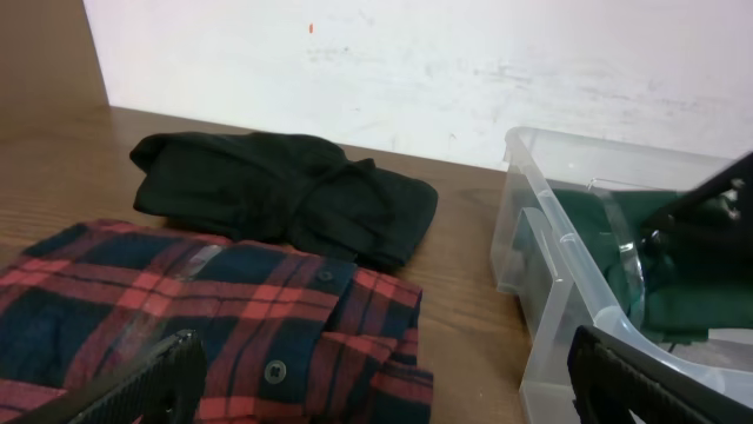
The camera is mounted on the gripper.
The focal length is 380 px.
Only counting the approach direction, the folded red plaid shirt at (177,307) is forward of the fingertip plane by 10 centimetres.
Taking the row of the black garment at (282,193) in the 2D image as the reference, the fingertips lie below it.
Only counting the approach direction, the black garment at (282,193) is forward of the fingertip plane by 25 centimetres.
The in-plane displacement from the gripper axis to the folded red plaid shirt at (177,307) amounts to 12 centimetres left and 7 centimetres down.
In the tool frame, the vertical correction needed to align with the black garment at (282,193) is 7 centimetres down.
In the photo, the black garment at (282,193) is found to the left of the gripper.
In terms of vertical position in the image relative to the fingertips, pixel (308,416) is further down.
